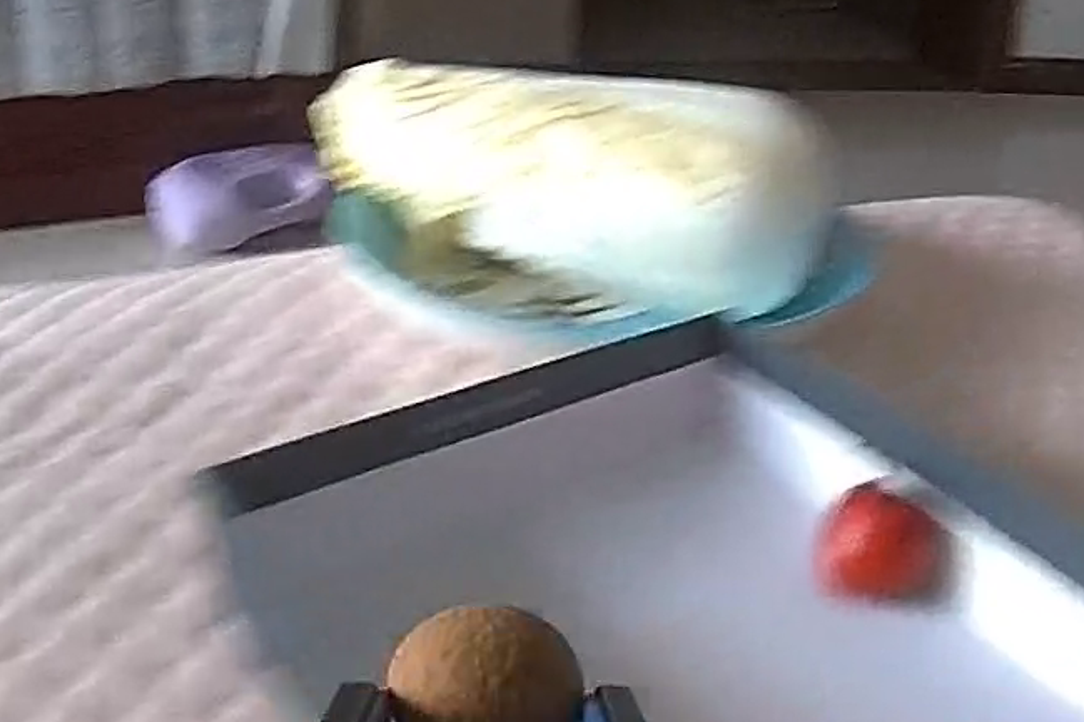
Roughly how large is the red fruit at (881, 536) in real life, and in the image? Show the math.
True span ≈ 3.0 cm
Endpoints: (881, 485), (881, 599)
Apparent span = 599 − 485 = 114 px
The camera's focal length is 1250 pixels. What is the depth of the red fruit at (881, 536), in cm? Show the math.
Depth = focal length × true span / apparent span = 1250 × 3.0 / 114 = 32.9 cm
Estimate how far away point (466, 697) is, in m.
0.151
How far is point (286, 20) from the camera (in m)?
1.654
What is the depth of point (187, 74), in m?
1.673
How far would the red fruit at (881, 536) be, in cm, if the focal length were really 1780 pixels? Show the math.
Depth = focal length × true span / apparent span = 1780 × 3.0 / 114 = 46.8 cm
